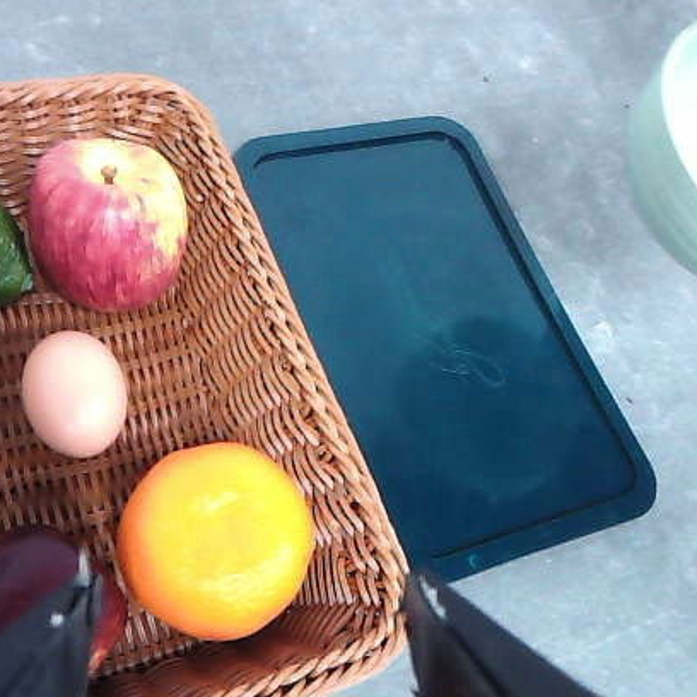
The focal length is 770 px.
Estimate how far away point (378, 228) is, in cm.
45.5
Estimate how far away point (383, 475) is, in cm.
39.1
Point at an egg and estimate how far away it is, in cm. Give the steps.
Pixel: (72, 380)
Opposite edges: (74, 332), (74, 456)
Size in the image = 456 - 332 = 124 px
Actual size ≈ 5.5 cm
Depth = focal length * actual size / size in the image = 770 * 5.5 / 124 = 34.2 cm
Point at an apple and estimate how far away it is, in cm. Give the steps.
Pixel: (106, 197)
Opposite edges: (107, 139), (107, 310)
Size in the image = 310 - 139 = 171 px
Actual size ≈ 7.5 cm
Depth = focal length * actual size / size in the image = 770 * 7.5 / 171 = 33.8 cm
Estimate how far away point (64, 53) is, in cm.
46.0
